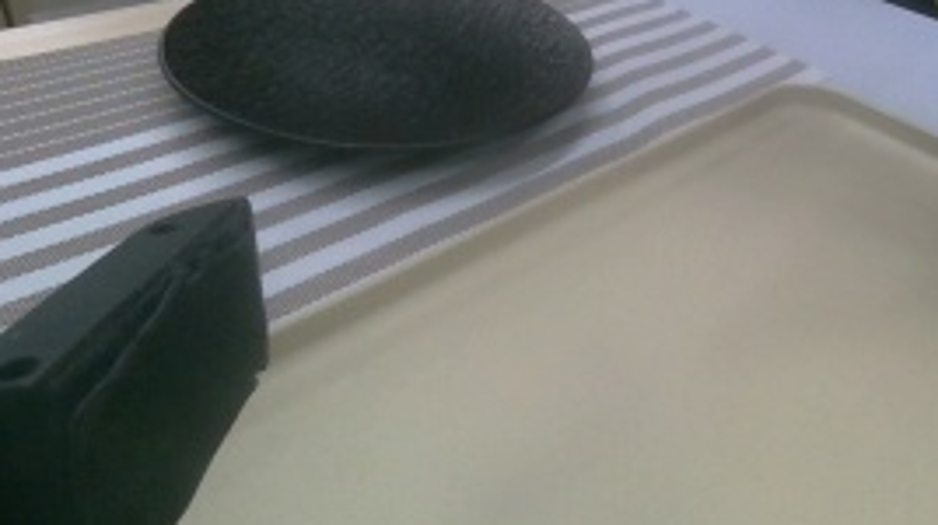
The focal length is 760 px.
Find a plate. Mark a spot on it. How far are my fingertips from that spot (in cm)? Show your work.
Where the fingertips would meet: pixel (608, 222), depth ≈ 11.2 cm
Plate: pixel (344, 54), depth ≈ 38.8 cm
Forward = object depth − fingertip depth = 38.8 − 11.2 = 27.6 cm
Right of the fingertips ≈ -10.9 cm
Down from the fingertips ≈ -7.0 cm
Distance = √(forward² + right² + down²) = √(27.6² + (-10.9)² + (-7.0)²) = 30.5 cm
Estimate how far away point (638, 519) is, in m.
0.20
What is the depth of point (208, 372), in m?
0.08
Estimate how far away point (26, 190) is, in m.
0.28
